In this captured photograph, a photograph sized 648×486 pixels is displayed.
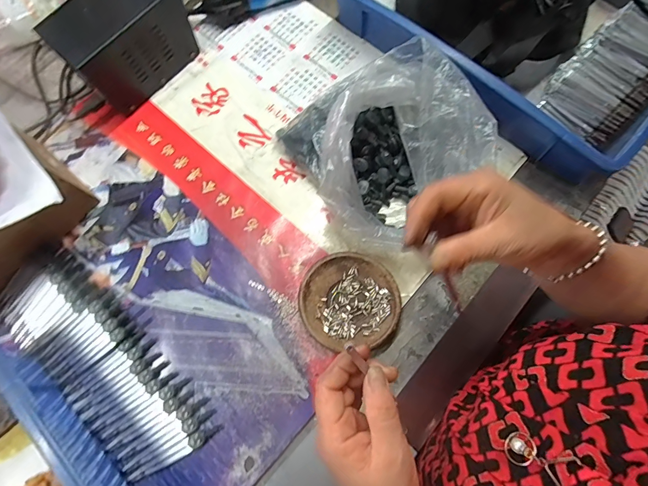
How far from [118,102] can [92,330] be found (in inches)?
11.77

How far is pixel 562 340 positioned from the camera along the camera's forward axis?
0.926ft

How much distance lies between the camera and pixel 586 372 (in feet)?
0.822

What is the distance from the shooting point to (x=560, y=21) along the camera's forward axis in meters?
0.466

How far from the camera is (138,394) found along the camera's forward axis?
16.21 inches

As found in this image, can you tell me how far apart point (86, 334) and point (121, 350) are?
47 mm

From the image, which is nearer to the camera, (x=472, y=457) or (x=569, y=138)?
(x=472, y=457)

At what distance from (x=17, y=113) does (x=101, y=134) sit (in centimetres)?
13.8

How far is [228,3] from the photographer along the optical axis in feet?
1.694

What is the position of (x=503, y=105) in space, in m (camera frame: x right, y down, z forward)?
(0.207, -0.159, 0.414)

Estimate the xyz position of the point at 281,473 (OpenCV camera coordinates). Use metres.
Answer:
(-0.044, 0.238, 0.370)

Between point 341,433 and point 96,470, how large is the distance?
0.303 metres

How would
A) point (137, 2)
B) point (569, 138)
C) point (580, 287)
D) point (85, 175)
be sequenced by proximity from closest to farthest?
point (580, 287) < point (569, 138) < point (137, 2) < point (85, 175)

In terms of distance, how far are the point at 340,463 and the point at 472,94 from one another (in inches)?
14.73

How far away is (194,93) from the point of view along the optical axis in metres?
0.514

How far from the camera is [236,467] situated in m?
0.386

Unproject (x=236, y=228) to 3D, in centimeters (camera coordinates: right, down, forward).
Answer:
(-11.3, -1.9, 46.3)

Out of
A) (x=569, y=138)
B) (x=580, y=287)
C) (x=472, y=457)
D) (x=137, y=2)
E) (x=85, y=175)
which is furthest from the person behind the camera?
(x=85, y=175)

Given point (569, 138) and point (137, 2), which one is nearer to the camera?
point (569, 138)

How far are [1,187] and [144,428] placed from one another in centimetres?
30.0

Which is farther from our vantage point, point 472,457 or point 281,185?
point 281,185

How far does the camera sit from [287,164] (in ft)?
1.577

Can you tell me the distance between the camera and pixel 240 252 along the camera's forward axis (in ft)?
1.491
